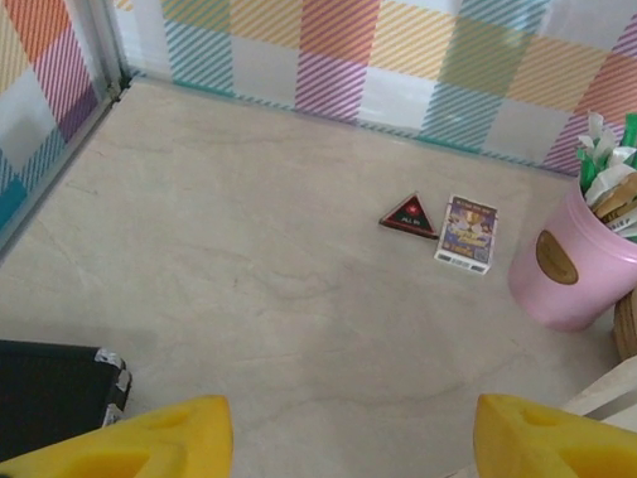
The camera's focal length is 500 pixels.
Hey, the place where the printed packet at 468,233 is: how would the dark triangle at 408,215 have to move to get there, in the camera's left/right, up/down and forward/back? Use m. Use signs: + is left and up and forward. [-0.07, -0.02, -0.02]
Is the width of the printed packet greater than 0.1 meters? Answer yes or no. No
